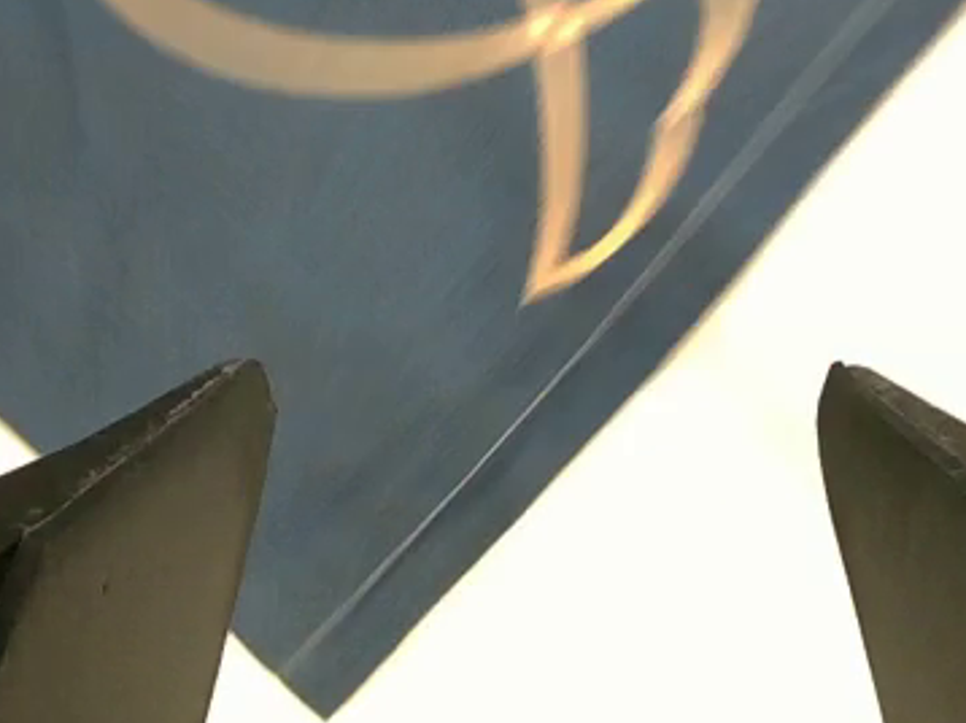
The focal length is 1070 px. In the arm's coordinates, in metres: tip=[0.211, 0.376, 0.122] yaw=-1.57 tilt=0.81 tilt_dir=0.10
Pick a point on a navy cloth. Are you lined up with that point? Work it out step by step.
Navy cloth: pixel (95, 219)
Going straight down, the gripper lands at: (593, 296)
Offset right in the picture ≈ -0.127 m
Offset up in the picture ≈ 0.020 m
Picture right, in the arm's axes = (cos(yaw), sin(yaw)) = (cos(-1.57), sin(-1.57)) = (0.001, -1.000)
Picture up, in the arm's axes = (-sin(yaw), cos(yaw)) = (1.000, 0.001)
Move = offset right × picture right + offset up × picture up = -0.127 × (0.001, -1.000) + 0.020 × (1.000, 0.001) = (0.020, 0.127) m
New position = tip + move = (0.211, 0.376) + (0.020, 0.127) = (0.231, 0.503) m
Distance to move = √(0.020² + 0.127²) = 0.129 m
Lined up (within 0.02 m)? 0.129 ≥ 0.02, so no
